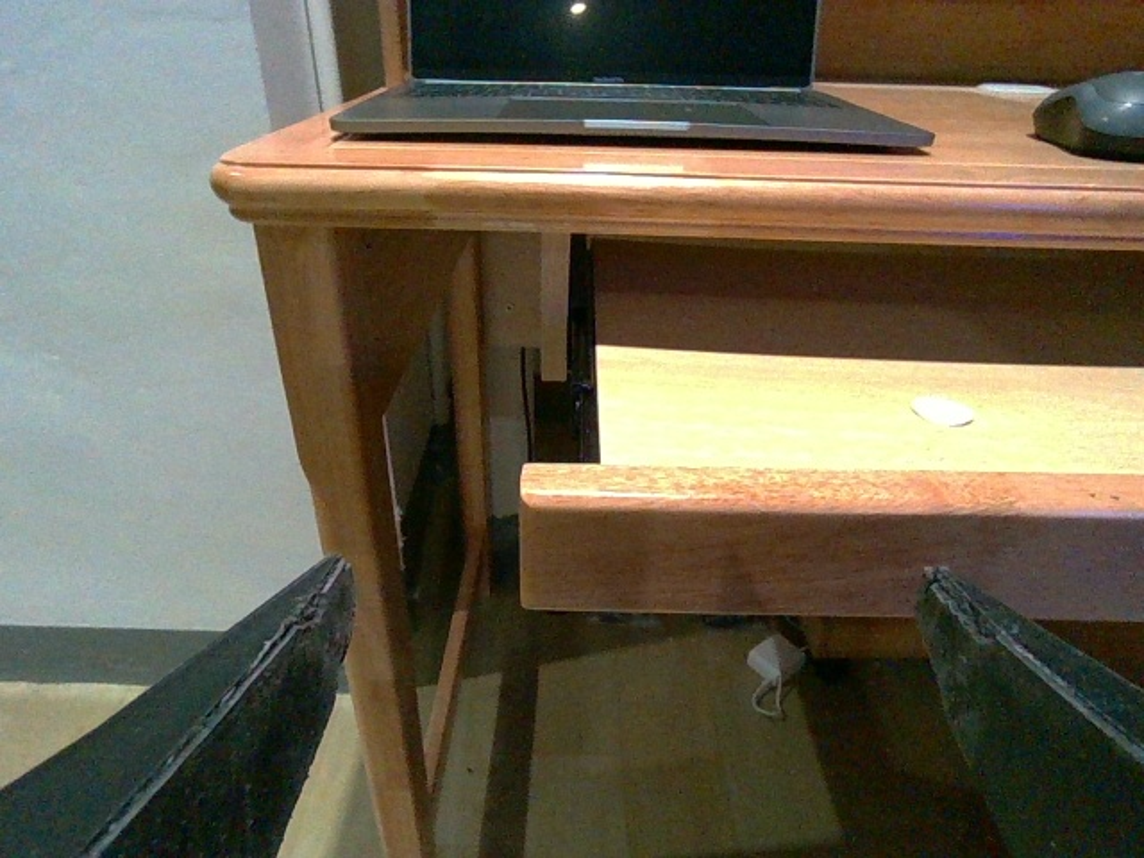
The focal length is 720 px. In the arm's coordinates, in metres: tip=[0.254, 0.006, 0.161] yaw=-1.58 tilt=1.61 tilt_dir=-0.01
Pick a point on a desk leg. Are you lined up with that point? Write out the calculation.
Desk leg: at (354, 295)
Spot straight below the gripper: below the picture
Error right in the picture ≈ -0.113 m
Error up in the picture ≈ 0.263 m
Picture right, in the arm's axes = (cos(yaw), sin(yaw)) = (cos(-1.58), sin(-1.58)) = (-0.009, -1.000)
Picture up, in the arm's axes = (-sin(yaw), cos(yaw)) = (1.000, -0.009)
Move = error right × picture right + error up × picture up = -0.113 × (-0.009, -1.000) + 0.263 × (1.000, -0.009) = (0.264, 0.111) m
New position = tip + move = (0.254, 0.006) + (0.264, 0.111) = (0.518, 0.117) m
Distance to move = √(0.264² + 0.111²) = 0.286 m
Lined up (within 0.02 m)? 0.286 ≥ 0.02, so no
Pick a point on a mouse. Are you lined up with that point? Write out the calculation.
Mouse: at (1094, 117)
Spot straight below the gripper: below the picture
Error right in the picture ≈ 0.256 m
Error up in the picture ≈ 0.313 m
Picture right, in the arm's axes = (cos(yaw), sin(yaw)) = (cos(-1.58), sin(-1.58)) = (-0.009, -1.000)
Picture up, in the arm's axes = (-sin(yaw), cos(yaw)) = (1.000, -0.009)
Move = error right × picture right + error up × picture up = 0.256 × (-0.009, -1.000) + 0.313 × (1.000, -0.009) = (0.311, -0.259) m
New position = tip + move = (0.254, 0.006) + (0.311, -0.259) = (0.565, -0.253) m
Distance to move = √(0.311² + (-0.259)²) = 0.405 m
Lined up (within 0.02 m)? 0.405 ≥ 0.02, so no
